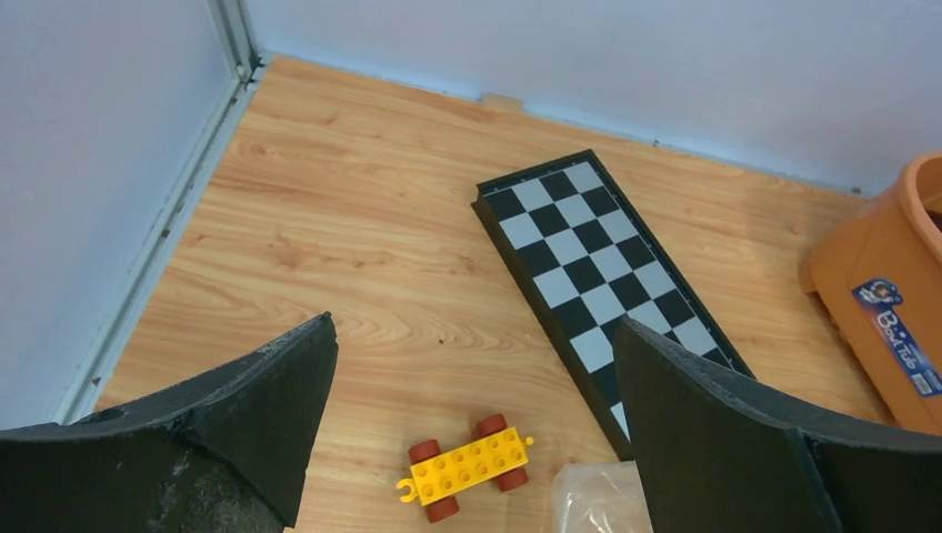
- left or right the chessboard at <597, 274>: right
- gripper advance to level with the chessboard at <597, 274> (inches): 9.0
